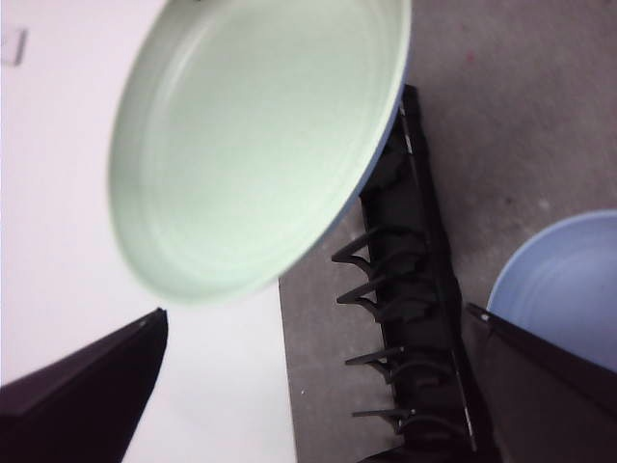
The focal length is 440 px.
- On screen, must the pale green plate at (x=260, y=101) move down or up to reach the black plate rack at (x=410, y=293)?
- down
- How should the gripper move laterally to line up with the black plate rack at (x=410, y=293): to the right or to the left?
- right
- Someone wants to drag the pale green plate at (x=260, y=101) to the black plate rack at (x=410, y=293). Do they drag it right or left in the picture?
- right
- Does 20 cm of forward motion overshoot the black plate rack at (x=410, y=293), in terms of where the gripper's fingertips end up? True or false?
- false
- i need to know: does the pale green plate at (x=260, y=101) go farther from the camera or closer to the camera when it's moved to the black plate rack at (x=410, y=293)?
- farther
